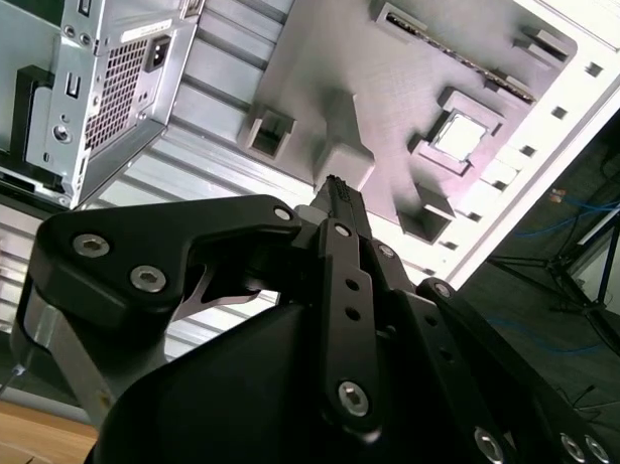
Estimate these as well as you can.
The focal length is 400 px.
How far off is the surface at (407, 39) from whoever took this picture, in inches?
12.4 inches
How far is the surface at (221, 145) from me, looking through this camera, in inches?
14.8 inches
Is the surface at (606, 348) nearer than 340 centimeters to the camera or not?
Yes
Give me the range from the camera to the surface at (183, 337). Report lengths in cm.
51.8 centimeters
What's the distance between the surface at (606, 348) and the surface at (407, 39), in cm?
196.2 centimeters
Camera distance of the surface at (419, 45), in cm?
31.9 centimeters
